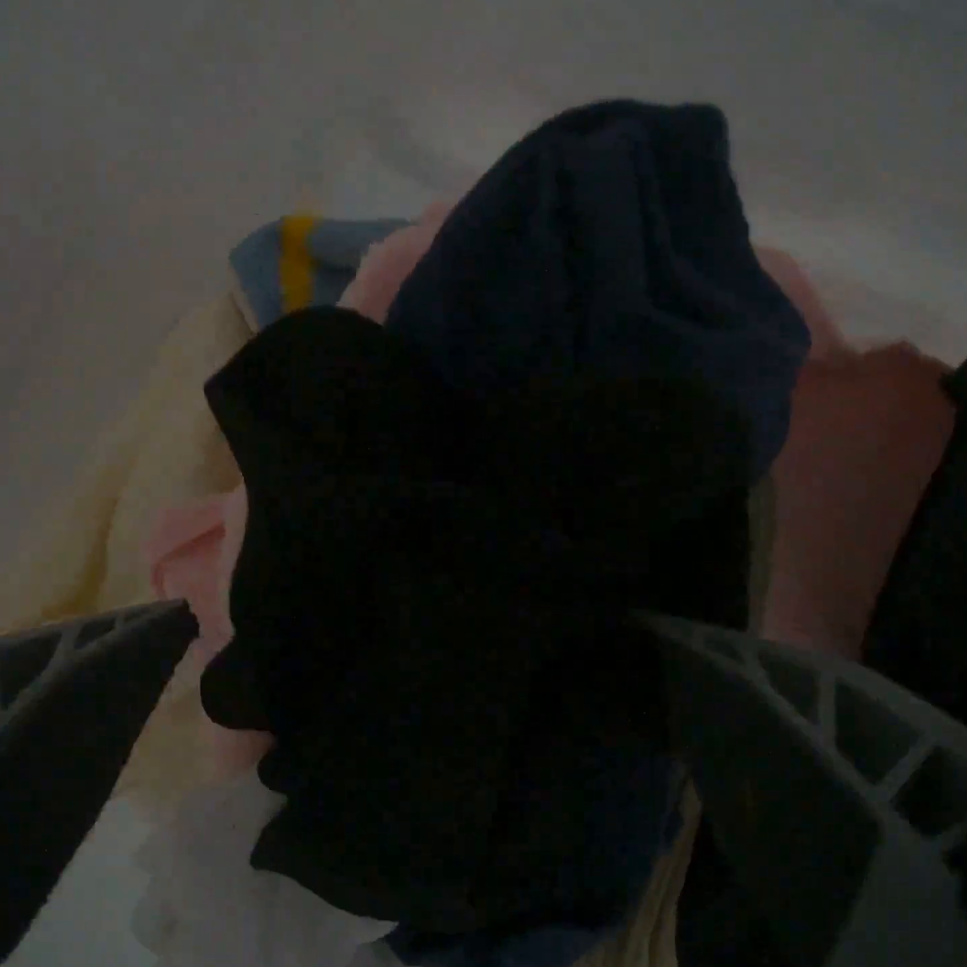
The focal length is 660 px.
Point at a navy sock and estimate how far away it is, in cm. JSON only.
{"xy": [620, 246], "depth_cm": 12.0}
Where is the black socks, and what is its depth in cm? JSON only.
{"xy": [432, 560], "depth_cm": 10.2}
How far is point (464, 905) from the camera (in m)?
0.100
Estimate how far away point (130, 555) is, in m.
0.245
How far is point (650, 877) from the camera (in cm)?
13.5
